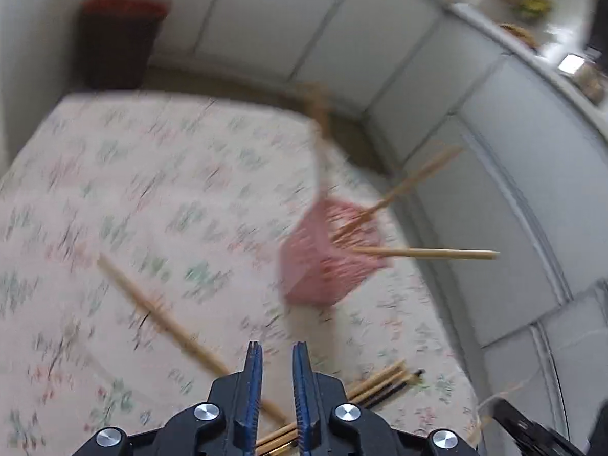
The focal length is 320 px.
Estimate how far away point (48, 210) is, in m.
0.27
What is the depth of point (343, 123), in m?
1.26
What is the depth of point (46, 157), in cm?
29.4
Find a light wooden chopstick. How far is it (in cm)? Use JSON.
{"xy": [189, 345], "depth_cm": 27.4}
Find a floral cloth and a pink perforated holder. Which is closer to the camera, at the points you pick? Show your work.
Floral cloth: pixel (189, 193), depth ~ 36.2 cm
Pink perforated holder: pixel (320, 274), depth ~ 32.2 cm
Comparison: 32.2 < 36.2
Answer: pink perforated holder
